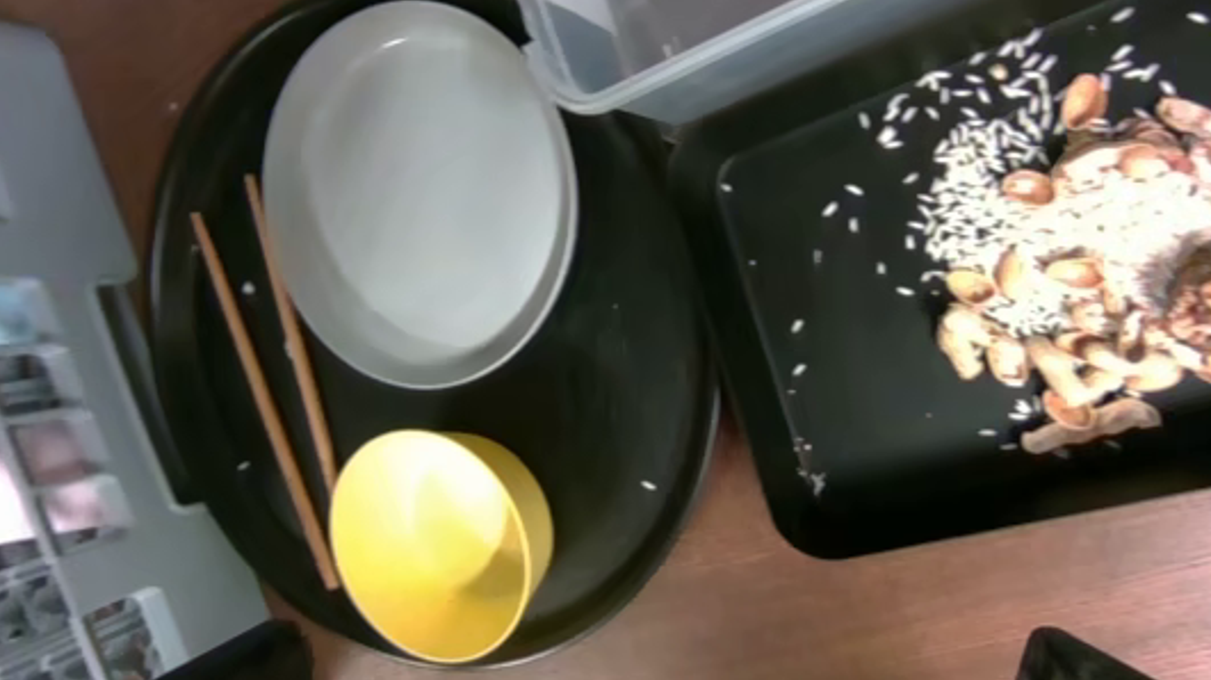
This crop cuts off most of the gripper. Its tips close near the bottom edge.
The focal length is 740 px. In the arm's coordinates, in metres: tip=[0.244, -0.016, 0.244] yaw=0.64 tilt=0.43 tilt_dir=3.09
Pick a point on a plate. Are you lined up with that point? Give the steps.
Plate: pixel (420, 167)
Spot straight below the gripper: (851, 385)
Gap right in the image ≈ -0.221 m
Gap up in the image ≈ 0.102 m
Image right, in the arm's axes = (cos(yaw), sin(yaw)) = (cos(0.64), sin(0.64)) = (0.802, 0.597)
Image up, in the arm's axes = (-sin(yaw), cos(yaw)) = (-0.597, 0.802)
Move = gap right × image right + gap up × image up = -0.221 × (0.802, 0.597) + 0.102 × (-0.597, 0.802) = (-0.238, -0.050) m
New position = tip + move = (0.244, -0.016) + (-0.238, -0.050) = (0.006, -0.066) m
Distance to move = √((-0.238)² + (-0.050)²) = 0.243 m
Lined up (within 0.02 m)? 0.243 ≥ 0.02, so no
